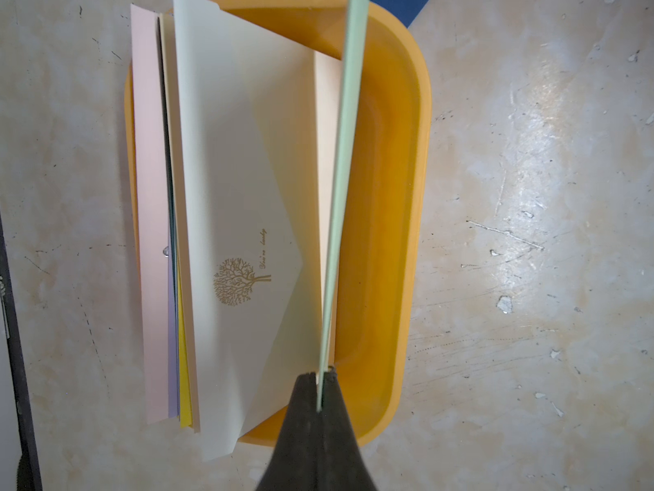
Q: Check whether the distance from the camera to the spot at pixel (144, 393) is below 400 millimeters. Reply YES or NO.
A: YES
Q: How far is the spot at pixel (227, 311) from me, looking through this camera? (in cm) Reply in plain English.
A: The spot at pixel (227, 311) has a depth from the camera of 14.3 centimeters.
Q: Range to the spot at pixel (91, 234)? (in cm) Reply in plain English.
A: The distance between the lens and the spot at pixel (91, 234) is 22.9 centimeters.
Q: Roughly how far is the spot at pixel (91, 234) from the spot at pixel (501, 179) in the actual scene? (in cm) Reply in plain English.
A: The real-world distance between the spot at pixel (91, 234) and the spot at pixel (501, 179) is approximately 33.6 centimeters.
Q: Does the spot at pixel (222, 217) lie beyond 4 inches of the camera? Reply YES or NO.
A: YES
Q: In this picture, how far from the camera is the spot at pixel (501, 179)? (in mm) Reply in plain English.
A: The spot at pixel (501, 179) appears at a camera distance of 205 millimeters.
